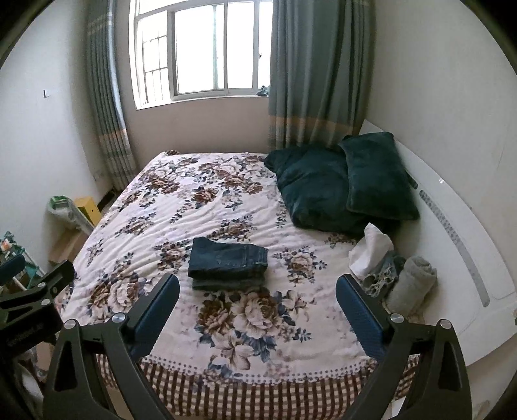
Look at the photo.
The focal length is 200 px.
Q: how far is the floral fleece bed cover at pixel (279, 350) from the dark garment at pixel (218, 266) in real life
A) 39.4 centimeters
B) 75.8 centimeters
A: A) 39.4 centimeters
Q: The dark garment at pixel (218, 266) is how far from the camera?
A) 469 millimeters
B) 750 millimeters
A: B) 750 millimeters
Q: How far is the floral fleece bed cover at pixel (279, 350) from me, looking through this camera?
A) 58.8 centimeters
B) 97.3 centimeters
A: A) 58.8 centimeters
